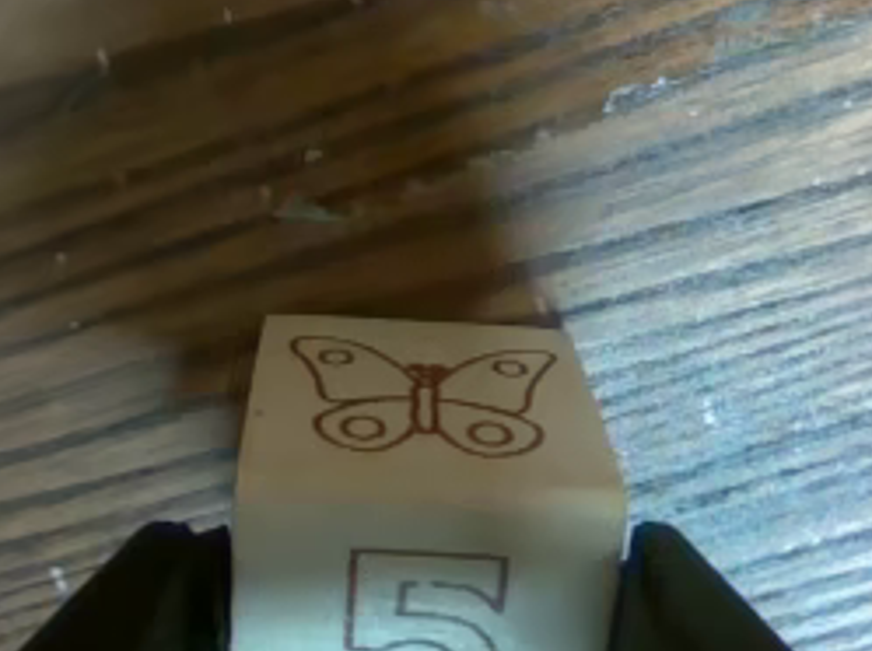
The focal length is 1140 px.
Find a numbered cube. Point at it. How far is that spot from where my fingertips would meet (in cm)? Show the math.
Where the fingertips would meet: pixel (371, 587), depth ~ 9.5 cm
Numbered cube: pixel (428, 526), depth ~ 8.7 cm
Forward = object depth - fingertip depth = 8.7 - 9.5 = -0.8 cm
Right of the fingertips ~ 0.4 cm
Down from the fingertips ~ -0.8 cm
Distance = sqrt(forward**2 + right**2 + down**2) = sqrt((-0.8)**2 + 0.4**2 + (-0.8)**2) = 1.2 cm
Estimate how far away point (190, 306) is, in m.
0.113
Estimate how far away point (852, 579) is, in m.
0.125
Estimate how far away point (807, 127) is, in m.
0.108
